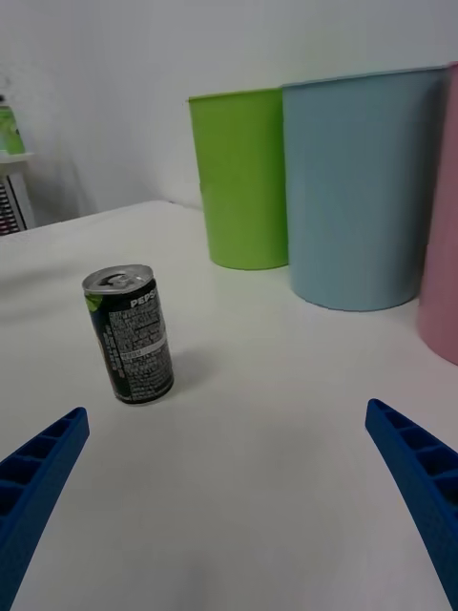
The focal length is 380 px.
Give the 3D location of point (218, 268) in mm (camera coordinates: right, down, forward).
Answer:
(-10, -58, 550)

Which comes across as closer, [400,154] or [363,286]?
[400,154]

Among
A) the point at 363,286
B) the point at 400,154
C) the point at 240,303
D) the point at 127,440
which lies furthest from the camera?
the point at 240,303

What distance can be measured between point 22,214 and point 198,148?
280.1 cm

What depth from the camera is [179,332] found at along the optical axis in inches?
15.82

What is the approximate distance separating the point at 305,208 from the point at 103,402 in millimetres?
268

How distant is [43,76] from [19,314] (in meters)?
1.384

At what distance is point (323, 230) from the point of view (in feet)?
1.245

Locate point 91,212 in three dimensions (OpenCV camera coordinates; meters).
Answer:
(-0.553, -0.396, 1.544)

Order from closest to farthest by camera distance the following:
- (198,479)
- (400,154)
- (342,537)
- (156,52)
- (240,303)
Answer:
(342,537) < (198,479) < (400,154) < (240,303) < (156,52)

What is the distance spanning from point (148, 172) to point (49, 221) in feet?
5.020

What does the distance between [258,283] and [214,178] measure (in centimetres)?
14.9

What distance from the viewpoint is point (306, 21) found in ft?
1.614

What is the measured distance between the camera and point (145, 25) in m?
0.783

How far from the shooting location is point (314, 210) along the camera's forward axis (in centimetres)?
37.7

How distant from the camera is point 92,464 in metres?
0.257

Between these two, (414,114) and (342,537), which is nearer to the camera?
(342,537)

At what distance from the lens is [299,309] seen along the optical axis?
422mm

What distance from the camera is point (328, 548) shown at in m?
0.196

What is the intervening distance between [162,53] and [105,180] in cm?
59.8

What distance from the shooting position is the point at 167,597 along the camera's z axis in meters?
0.182

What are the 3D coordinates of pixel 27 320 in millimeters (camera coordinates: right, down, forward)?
(-243, 15, 459)

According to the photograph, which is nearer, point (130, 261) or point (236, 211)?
point (236, 211)
